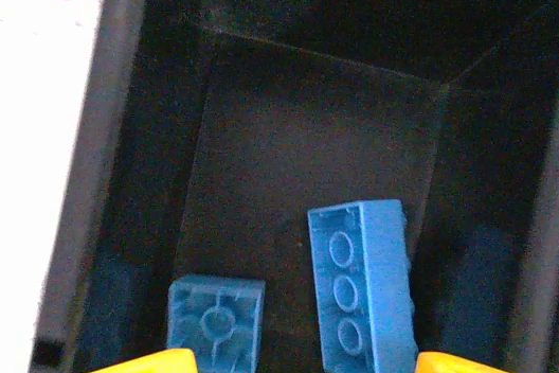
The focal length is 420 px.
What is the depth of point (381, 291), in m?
0.141
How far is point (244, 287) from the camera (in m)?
0.151
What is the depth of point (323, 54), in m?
0.170
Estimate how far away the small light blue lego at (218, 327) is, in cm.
15.1
